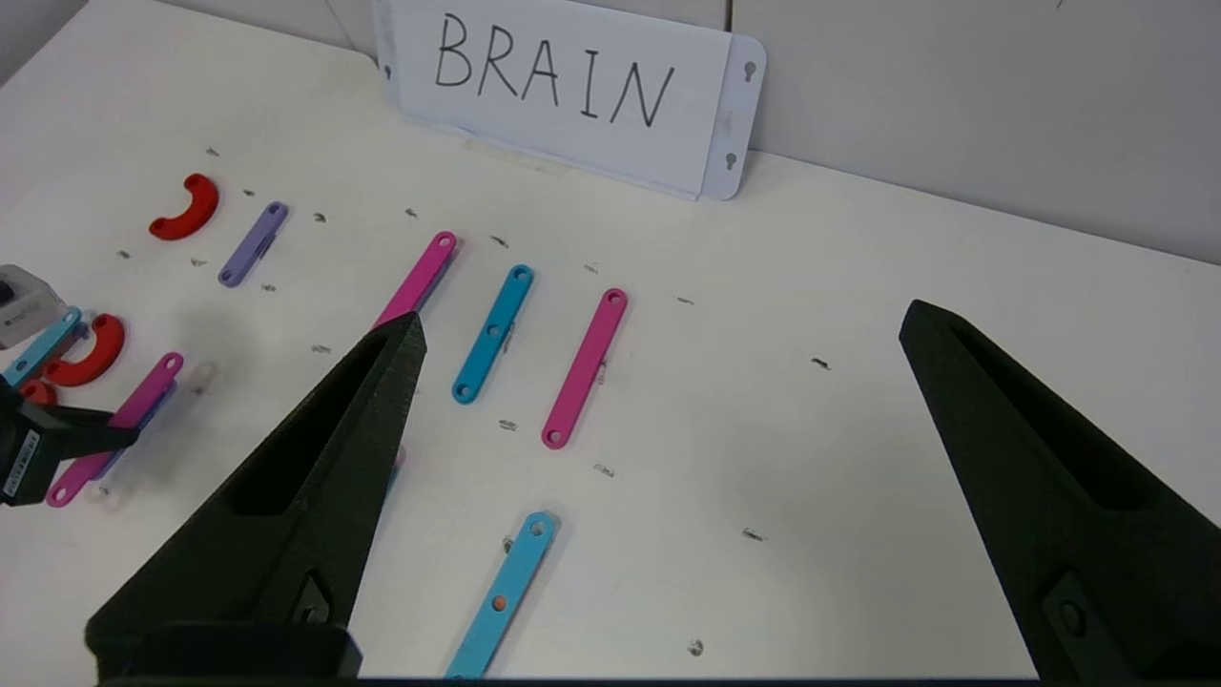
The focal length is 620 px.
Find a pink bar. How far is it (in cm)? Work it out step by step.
Position in the image: (599, 335)
Endpoints: (550, 448), (619, 290)
Span in pixels = √((619 − 550)² + (448 − 290)²) = 172 px
Physical span ≈ 13.0 cm
Depth = focal length × physical span ÷ span in pixels = 620 × 13.0 ÷ 172 = 46.9 cm
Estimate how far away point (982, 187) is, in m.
0.453
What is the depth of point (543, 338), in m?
0.467
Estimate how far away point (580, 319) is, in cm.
46.9
